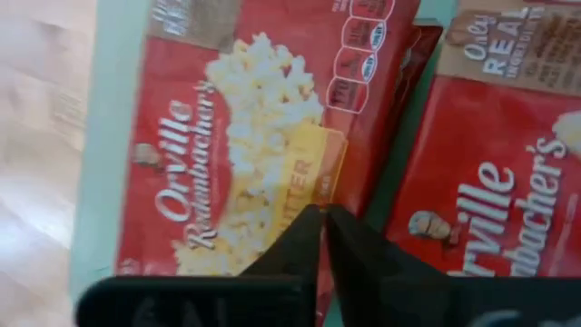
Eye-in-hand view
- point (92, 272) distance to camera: 252 millimetres.
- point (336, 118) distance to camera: 103 millimetres.
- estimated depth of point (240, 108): 114 millimetres.
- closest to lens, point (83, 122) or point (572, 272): Point (572, 272).
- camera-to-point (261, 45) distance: 109 millimetres.
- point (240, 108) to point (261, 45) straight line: 25 millimetres.
